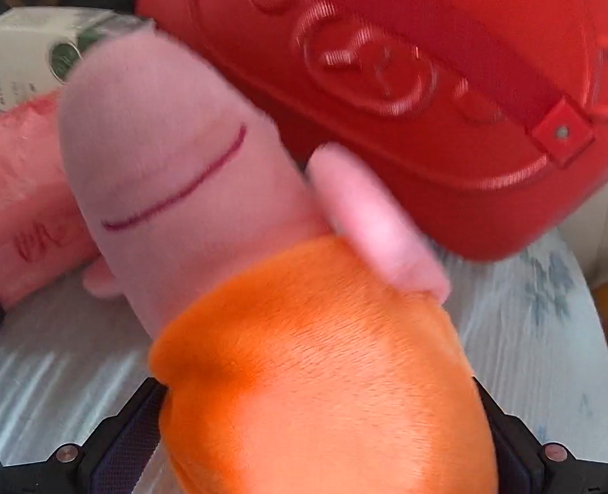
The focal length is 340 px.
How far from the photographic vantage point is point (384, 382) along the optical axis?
7.1 centimetres

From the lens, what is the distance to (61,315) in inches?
4.72

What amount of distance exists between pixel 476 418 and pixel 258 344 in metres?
0.061

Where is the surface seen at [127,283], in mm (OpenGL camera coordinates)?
(-54, -10, -92)

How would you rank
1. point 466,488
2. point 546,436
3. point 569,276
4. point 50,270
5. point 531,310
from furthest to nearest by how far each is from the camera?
point 569,276
point 531,310
point 546,436
point 50,270
point 466,488

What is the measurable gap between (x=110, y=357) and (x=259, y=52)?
6.12 inches

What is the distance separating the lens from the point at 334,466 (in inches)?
2.57

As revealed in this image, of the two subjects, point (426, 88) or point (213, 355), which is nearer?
point (213, 355)

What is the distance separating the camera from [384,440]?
6.6 cm

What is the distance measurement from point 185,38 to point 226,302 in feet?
0.494

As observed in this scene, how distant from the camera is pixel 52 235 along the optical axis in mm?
103

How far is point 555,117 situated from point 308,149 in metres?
0.131

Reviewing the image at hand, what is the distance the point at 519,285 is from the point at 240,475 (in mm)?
268

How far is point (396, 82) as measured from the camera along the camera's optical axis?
0.137 metres

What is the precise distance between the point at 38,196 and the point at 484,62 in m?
0.184

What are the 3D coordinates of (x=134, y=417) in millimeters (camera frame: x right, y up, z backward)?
(-49, -48, -79)

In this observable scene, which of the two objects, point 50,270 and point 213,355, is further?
point 50,270

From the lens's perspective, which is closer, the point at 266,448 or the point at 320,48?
the point at 266,448

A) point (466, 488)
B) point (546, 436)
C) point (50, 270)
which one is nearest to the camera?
point (466, 488)

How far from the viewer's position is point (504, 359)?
19.4 cm

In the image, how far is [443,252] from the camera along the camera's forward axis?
0.224 m

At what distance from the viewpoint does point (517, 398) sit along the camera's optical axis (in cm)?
18.0

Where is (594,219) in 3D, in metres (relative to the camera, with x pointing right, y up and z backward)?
(0.416, 0.054, -0.352)
